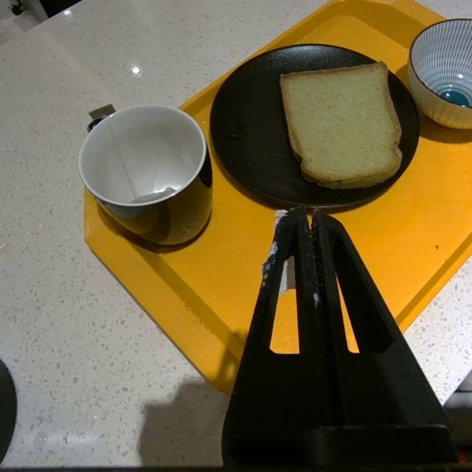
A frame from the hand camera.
compared to the bread located at (x=343, y=126), the mug located at (x=145, y=161) is more to the left in this shot.
If the mug located at (x=145, y=161) were picked up and set down at the black plate located at (x=253, y=149), it would have traveled across the image to the right.
Left/right direction to push the bread located at (x=343, y=126) to the blue-and-white striped bowl located at (x=471, y=61): right.
Sliding the blue-and-white striped bowl located at (x=471, y=61) over to the black plate located at (x=253, y=149) would move it in the image in this vertical direction: down.
The way the blue-and-white striped bowl located at (x=471, y=61) must go, vertically in the frame, to land at the mug located at (x=145, y=161) is down.
